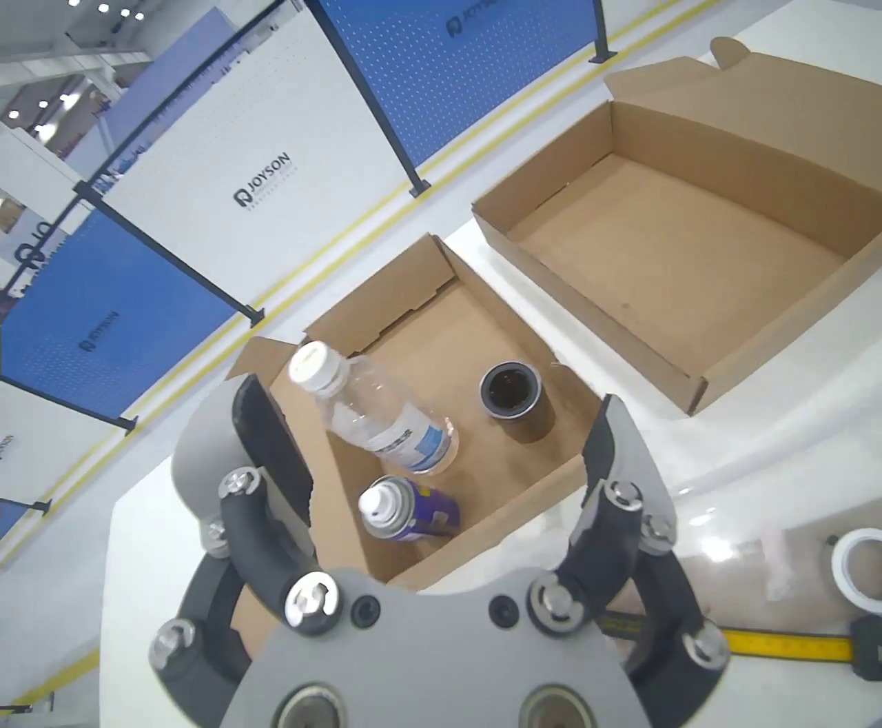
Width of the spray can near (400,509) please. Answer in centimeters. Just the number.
4.4
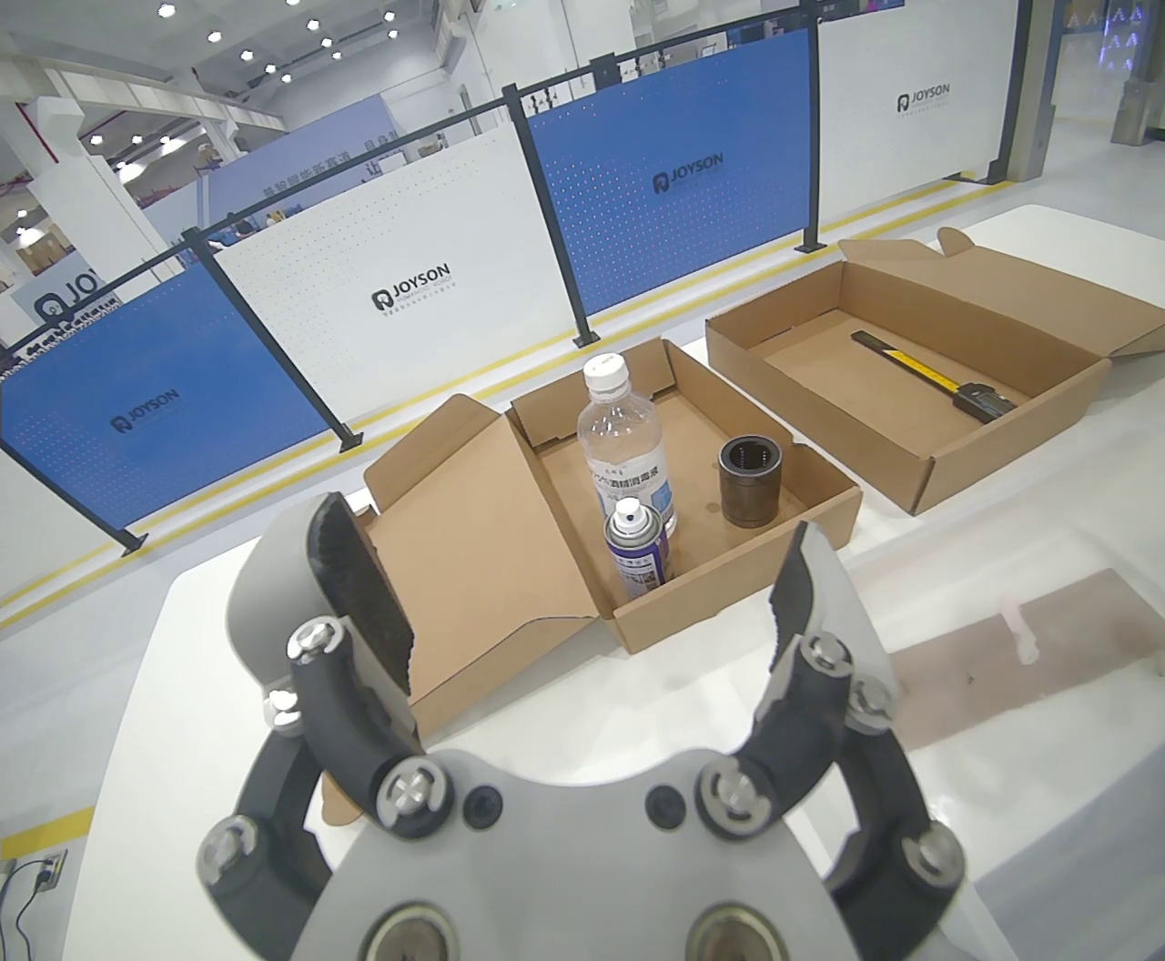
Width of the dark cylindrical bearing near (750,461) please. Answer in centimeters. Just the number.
4.7
